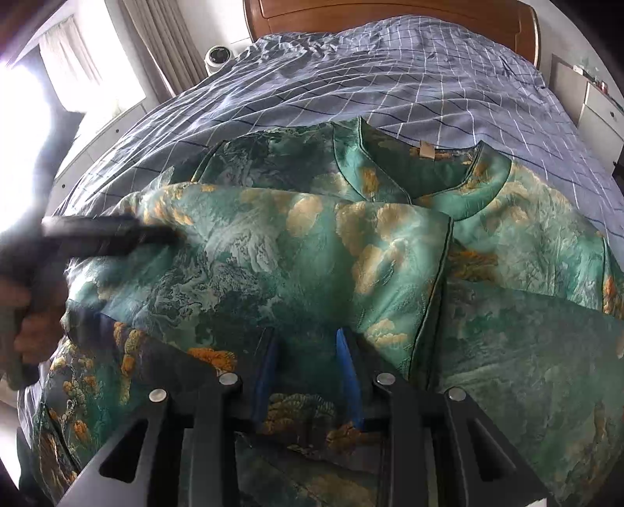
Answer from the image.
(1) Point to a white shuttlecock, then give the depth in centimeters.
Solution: I'd need a view that shows the white shuttlecock, and this one doesn't.
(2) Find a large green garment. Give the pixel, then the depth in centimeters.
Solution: x=312, y=254, 12.8 cm
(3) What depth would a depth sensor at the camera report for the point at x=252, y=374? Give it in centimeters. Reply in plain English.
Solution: From the lens, the point at x=252, y=374 is about 8.2 cm away.
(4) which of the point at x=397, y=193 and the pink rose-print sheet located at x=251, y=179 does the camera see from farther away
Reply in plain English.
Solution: I can't find the pink rose-print sheet in this picture.
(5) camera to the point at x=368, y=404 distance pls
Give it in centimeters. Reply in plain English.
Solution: The distance from the camera to the point at x=368, y=404 is 6.8 cm.
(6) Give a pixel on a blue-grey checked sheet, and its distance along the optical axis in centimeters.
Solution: x=351, y=78, 40.4 cm
